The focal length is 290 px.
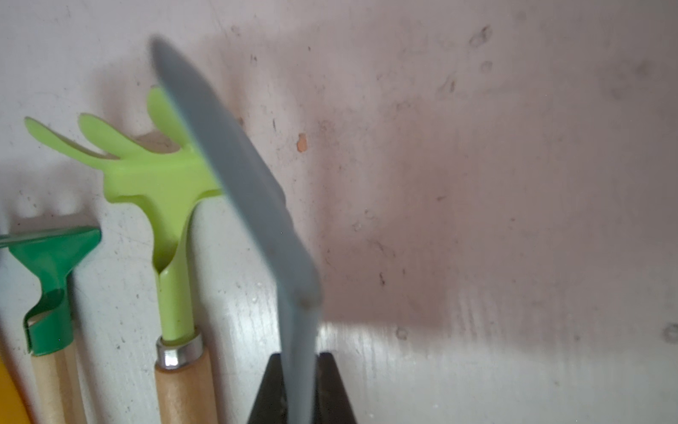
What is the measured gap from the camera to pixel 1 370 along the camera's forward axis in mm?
157

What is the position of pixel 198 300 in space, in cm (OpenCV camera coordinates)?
(-6.7, 3.9, 12.9)

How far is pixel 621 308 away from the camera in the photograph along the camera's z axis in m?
0.101

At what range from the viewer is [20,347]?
6.36 inches

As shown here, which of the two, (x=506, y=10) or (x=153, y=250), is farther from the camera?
(x=153, y=250)

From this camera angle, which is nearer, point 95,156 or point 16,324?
point 95,156

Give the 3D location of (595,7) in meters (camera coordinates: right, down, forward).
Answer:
(0.071, -0.053, 0.088)

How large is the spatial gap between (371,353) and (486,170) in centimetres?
7.7

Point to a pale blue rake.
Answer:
(248, 182)

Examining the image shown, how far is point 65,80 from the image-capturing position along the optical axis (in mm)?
120

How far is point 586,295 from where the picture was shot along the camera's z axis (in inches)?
3.99

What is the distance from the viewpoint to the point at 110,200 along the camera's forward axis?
12.2 cm

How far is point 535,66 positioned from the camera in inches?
3.63

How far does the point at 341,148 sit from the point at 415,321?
2.63 inches

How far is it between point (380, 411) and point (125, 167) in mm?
145

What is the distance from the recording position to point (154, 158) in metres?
0.111

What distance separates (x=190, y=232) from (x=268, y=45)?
8.1 cm

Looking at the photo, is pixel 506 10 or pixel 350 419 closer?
pixel 350 419
